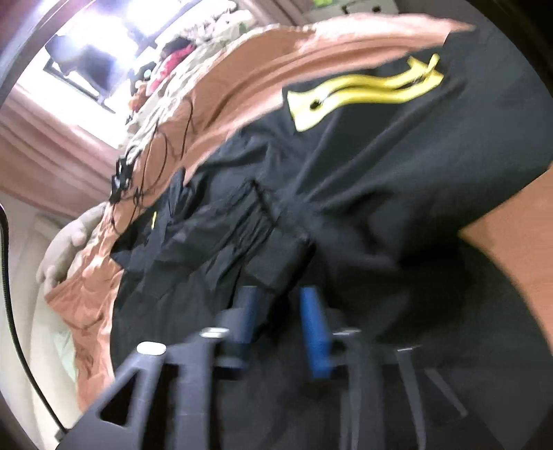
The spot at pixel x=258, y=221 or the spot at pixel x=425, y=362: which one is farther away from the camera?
I'd go with the spot at pixel x=258, y=221.
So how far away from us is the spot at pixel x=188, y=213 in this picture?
About 26.8 centimetres.
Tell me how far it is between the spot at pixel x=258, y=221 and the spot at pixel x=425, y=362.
Around 13.6 centimetres, point to point.
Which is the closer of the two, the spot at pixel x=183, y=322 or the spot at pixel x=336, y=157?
Going with the spot at pixel x=336, y=157.
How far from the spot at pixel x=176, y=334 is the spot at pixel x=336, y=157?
approx 22.7 centimetres
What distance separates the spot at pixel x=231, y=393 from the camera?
Depth: 13.1 centimetres.
